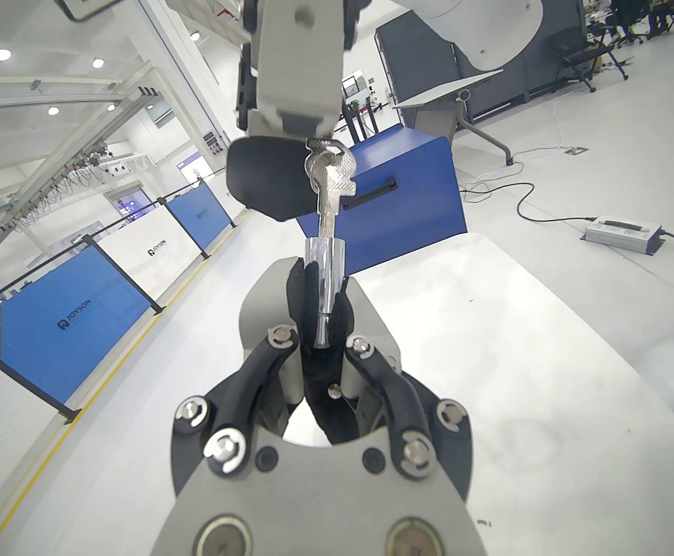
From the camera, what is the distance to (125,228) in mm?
3155

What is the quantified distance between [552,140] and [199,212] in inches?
196.76

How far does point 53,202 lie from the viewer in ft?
14.44

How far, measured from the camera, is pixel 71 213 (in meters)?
4.64

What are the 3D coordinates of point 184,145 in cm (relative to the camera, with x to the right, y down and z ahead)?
(-329.0, -327.8, 583.8)

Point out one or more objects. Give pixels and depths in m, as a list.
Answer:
- blue cabinet (416,195): 0.618 m

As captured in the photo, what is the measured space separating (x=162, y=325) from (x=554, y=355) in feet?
10.83

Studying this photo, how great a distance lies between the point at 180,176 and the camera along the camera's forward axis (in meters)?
6.15

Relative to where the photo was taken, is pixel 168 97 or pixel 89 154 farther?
pixel 89 154

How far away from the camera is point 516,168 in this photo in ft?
6.53

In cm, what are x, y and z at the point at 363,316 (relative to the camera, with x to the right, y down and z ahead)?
(1.7, 1.4, 10.3)

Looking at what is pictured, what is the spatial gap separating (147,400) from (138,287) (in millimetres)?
1854

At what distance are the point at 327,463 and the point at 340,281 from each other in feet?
0.24

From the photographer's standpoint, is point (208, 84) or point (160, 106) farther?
point (160, 106)

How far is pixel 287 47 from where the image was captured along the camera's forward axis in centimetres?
8.0

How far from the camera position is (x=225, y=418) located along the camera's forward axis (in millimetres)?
65

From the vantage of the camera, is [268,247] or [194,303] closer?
[194,303]

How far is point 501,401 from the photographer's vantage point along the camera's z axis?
292 millimetres
